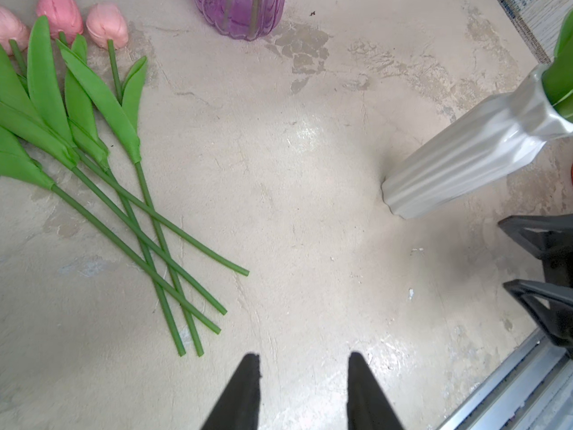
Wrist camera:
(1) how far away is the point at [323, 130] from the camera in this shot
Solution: I'd say 35.6 centimeters.
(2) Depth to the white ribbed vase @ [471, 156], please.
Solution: 23.4 centimeters from the camera.
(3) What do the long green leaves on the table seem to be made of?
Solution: They seem to be made of plastic.
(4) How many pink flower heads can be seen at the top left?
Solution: Three
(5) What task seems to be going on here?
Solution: Arranging flowers in a vase
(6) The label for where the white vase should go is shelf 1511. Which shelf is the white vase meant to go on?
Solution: The white vase should go on shelf 1511.
